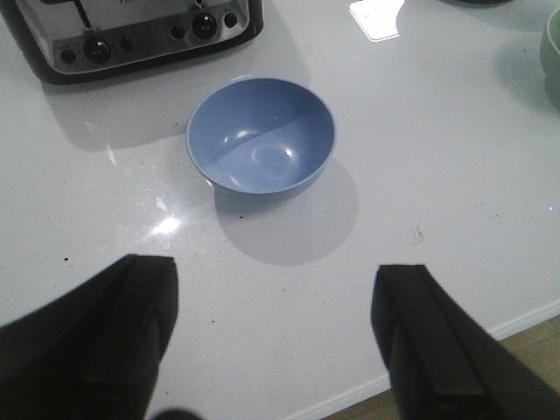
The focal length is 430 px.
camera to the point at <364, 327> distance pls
Approximately 34.3 centimeters
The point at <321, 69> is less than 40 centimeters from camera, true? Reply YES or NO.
NO
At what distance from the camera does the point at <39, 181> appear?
Approximately 42.2 centimeters
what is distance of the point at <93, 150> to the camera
Approximately 44.3 centimeters
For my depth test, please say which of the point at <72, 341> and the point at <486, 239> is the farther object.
The point at <486, 239>
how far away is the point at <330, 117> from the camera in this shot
Approximately 38.7 centimeters
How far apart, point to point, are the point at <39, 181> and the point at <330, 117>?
Approximately 28.8 centimeters
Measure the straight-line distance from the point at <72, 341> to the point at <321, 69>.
Approximately 46.6 centimeters
